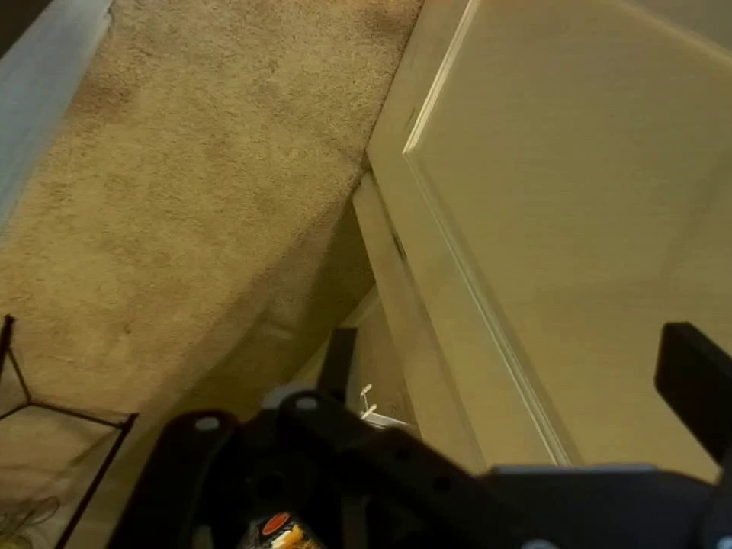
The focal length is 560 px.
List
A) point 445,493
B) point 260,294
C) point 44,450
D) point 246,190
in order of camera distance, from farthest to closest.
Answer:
point 44,450 → point 260,294 → point 246,190 → point 445,493

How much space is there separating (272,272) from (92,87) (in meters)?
0.604

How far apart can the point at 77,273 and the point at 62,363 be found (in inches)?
13.22

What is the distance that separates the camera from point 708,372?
0.419 ft

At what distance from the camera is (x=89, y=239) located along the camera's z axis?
54.46 inches

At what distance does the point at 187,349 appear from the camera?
1673 millimetres

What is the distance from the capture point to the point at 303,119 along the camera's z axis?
1.267m

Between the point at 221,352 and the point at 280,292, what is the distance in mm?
289

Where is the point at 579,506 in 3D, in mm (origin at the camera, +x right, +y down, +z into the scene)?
(33, 36, 85)

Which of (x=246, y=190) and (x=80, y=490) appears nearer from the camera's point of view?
(x=246, y=190)

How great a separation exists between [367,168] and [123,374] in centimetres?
95.1

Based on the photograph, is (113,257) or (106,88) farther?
(113,257)

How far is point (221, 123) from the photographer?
124.4 centimetres

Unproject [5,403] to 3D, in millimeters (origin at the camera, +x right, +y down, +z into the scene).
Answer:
(-1028, 371, 1680)

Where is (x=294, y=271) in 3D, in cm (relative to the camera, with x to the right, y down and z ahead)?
(-19.3, -0.9, 155.0)

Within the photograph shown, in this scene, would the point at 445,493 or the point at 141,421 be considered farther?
the point at 141,421

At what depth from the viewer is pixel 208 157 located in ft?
4.245

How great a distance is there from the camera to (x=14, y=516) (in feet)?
6.539

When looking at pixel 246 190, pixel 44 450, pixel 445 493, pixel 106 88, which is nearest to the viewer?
pixel 445 493

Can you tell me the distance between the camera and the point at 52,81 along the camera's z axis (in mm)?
716

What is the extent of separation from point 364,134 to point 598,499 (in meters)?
1.282

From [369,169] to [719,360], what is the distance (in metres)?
1.274

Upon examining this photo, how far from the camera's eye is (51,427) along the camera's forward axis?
1774mm
